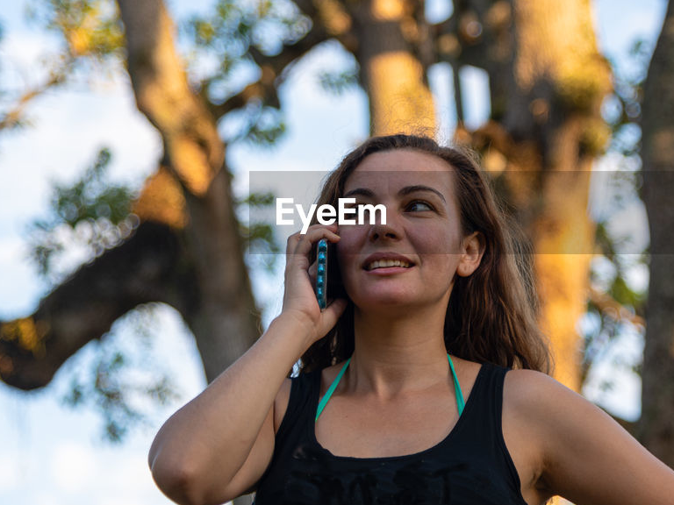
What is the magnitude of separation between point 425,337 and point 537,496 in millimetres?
444

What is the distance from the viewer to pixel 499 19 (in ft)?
29.4

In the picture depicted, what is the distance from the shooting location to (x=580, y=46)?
6726 millimetres

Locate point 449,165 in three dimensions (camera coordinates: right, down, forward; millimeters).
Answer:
(293, -227, 2615)

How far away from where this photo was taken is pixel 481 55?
9179mm

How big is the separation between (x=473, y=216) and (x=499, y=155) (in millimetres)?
4155

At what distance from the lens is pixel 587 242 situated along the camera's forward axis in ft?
22.2

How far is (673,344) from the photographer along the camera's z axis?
6.19 metres

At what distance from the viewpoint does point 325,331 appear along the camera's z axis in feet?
7.80

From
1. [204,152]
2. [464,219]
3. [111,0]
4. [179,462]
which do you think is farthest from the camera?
[111,0]

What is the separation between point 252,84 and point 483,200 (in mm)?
7037

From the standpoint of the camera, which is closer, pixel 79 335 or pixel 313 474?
pixel 313 474

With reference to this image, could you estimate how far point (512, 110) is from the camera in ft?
22.4

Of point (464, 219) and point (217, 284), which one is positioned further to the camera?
point (217, 284)

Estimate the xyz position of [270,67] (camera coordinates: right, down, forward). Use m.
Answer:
(-0.62, -1.73, 9.50)

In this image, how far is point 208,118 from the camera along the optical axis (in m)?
8.17

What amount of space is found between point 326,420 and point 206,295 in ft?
19.7

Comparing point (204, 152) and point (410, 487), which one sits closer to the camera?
point (410, 487)

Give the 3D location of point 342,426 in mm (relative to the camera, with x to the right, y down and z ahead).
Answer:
(14, 389, 2289)

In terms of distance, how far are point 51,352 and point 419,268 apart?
706 centimetres

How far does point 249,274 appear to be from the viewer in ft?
27.7

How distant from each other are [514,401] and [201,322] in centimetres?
620

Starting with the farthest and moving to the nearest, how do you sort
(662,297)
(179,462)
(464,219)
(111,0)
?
(111,0), (662,297), (464,219), (179,462)
